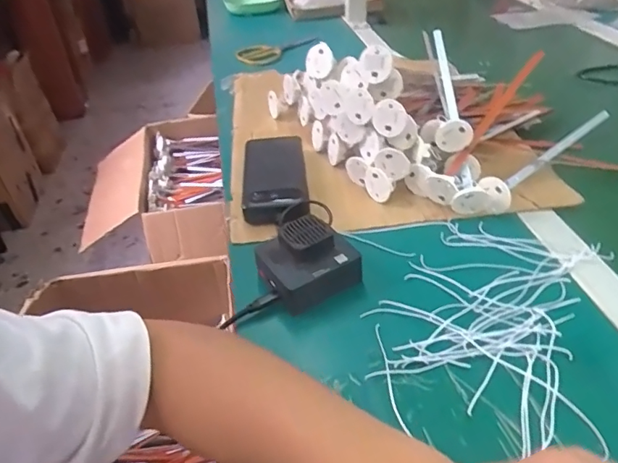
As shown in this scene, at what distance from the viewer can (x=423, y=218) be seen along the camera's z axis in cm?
53.1

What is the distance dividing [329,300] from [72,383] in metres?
0.23

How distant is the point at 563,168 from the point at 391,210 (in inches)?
8.44

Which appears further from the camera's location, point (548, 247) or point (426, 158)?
point (426, 158)

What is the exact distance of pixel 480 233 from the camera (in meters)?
0.50

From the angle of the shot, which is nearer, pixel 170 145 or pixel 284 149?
pixel 284 149

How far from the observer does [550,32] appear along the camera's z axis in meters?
1.08

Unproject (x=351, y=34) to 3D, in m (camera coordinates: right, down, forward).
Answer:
(0.099, -0.458, 1.163)

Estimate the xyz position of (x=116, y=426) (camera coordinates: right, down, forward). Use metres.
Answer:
(-0.117, 0.118, 0.302)

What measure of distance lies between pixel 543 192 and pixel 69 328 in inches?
19.00

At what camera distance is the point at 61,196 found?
2.22 m

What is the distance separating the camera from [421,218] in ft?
1.74

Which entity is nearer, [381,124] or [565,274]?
[565,274]

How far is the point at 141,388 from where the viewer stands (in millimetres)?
308

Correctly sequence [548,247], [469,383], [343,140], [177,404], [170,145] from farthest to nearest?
[170,145], [343,140], [548,247], [469,383], [177,404]

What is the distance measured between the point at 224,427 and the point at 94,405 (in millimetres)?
79

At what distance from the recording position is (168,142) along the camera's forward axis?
5.732 feet

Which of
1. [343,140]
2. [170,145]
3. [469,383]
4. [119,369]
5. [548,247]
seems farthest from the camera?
[170,145]

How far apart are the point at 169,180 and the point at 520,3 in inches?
41.80

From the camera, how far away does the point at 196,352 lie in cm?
33.1

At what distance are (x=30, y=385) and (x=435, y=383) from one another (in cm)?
26.8

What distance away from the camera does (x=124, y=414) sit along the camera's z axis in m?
0.30

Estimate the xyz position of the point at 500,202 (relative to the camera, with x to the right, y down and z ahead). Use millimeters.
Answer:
(198, -29, 517)
